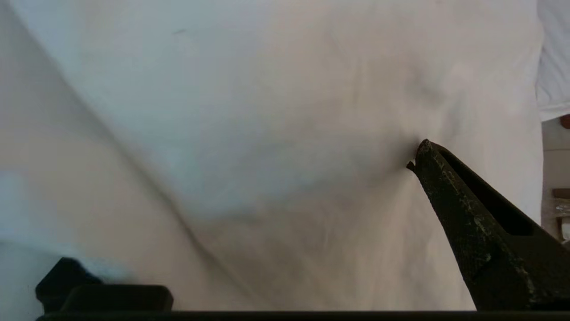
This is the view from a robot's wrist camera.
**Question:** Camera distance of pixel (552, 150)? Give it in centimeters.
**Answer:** 95.3 centimeters

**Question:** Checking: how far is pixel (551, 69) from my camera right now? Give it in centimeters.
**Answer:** 64.4 centimeters

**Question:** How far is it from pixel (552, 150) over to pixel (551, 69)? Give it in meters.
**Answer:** 0.459 meters

